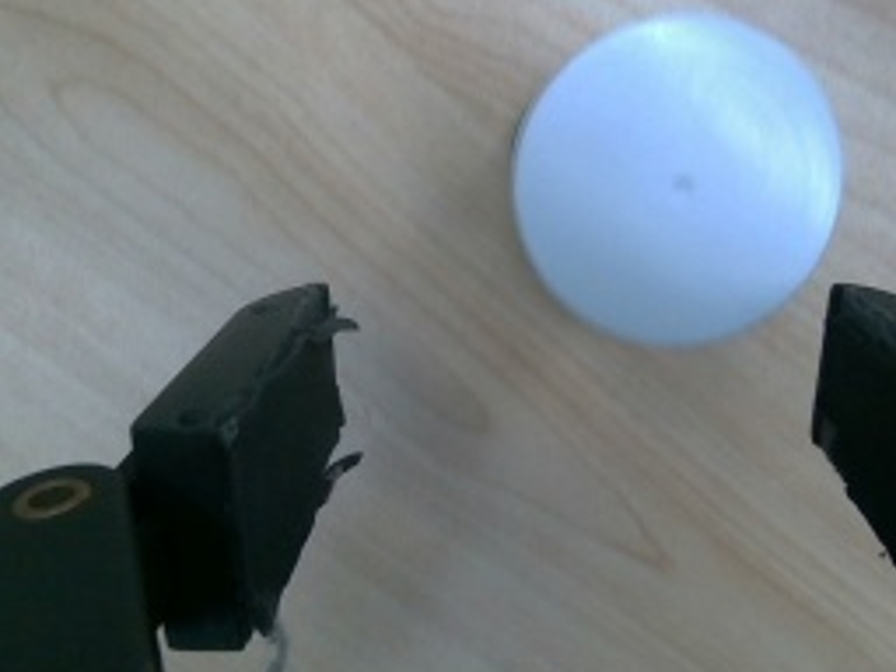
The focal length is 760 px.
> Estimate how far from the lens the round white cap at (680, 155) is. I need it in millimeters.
90 millimeters
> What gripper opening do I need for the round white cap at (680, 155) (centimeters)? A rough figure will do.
4 centimeters
